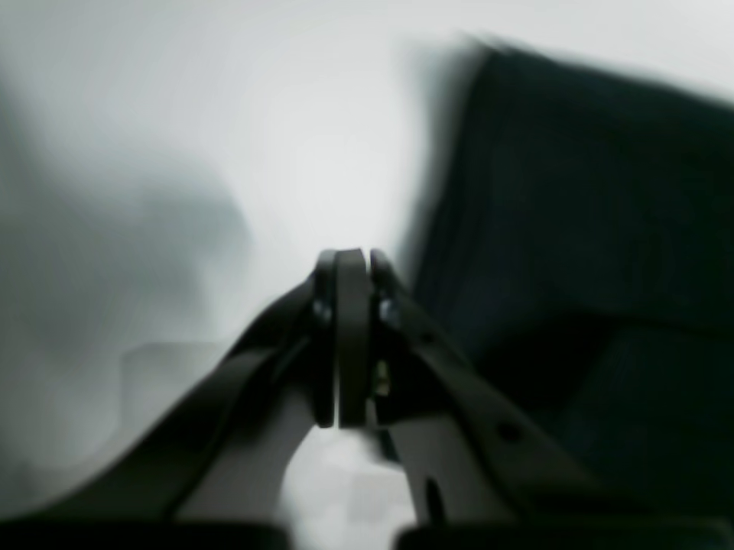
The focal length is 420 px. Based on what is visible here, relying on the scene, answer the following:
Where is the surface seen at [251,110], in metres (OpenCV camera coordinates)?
(-0.052, -0.074, 0.185)

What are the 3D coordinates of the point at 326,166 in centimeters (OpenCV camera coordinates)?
(-1.8, -4.8, 18.4)

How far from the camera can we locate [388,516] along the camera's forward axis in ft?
0.600

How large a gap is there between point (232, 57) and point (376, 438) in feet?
0.598

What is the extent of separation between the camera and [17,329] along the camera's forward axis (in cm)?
18.7

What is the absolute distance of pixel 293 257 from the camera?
18.3 centimetres

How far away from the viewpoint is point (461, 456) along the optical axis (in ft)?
0.212

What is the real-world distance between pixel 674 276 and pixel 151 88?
25.5 centimetres

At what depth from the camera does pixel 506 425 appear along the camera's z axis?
2.54 inches

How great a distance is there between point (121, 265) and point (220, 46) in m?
0.110

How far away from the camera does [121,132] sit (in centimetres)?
18.8

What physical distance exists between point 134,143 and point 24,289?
87mm

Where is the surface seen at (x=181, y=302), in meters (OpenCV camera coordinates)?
(-0.085, 0.012, 0.185)

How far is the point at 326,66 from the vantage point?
7.25 inches

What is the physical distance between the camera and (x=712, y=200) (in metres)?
0.190

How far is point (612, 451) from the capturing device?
0.185 meters

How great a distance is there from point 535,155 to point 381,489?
0.534 ft

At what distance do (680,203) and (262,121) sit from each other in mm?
190
